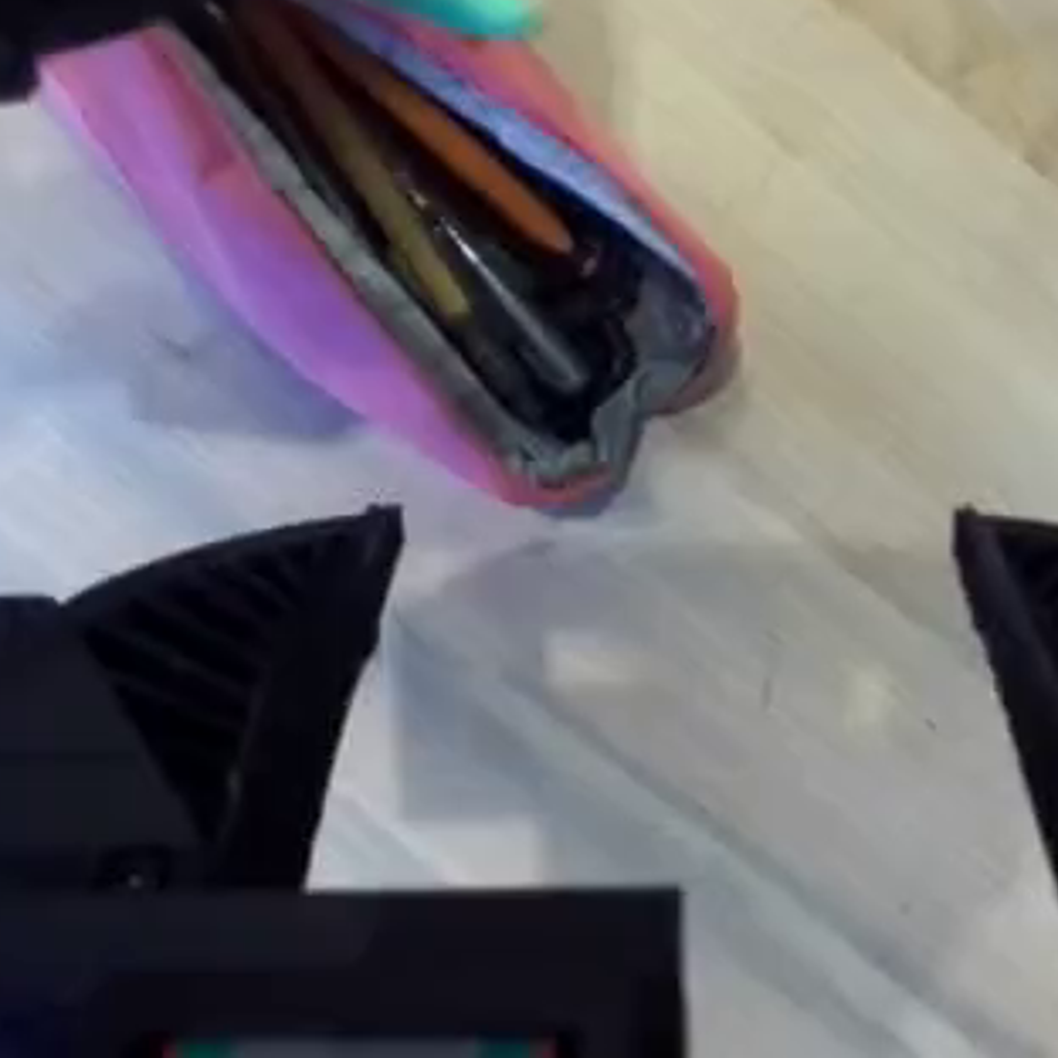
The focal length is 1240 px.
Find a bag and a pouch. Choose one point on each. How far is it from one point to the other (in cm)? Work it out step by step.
Bag: at (510, 347), depth ~ 33.5 cm
Pouch: at (150, 96), depth ~ 29.6 cm
Gap in the image plane ~ 9.9 cm
Depth gap = 33.5 - 29.6 = 3.9 cm
Total distance = sqrt(gap in the image plane**2 + depth gap**2) = sqrt(9.9**2 + 3.9**2) = 10.6 cm
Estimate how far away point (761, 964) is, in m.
0.376
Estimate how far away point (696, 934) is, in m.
0.375
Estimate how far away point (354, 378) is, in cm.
29.7
